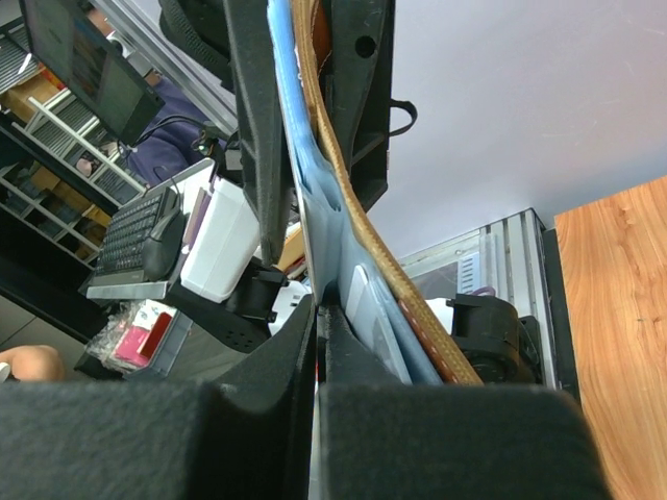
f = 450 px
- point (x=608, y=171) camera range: 62.8 centimeters
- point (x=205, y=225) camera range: 39.7 centimeters
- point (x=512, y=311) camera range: 45.6 centimeters
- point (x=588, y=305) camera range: 53.4 centimeters
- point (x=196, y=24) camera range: 25.5 centimeters
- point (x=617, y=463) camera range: 41.2 centimeters
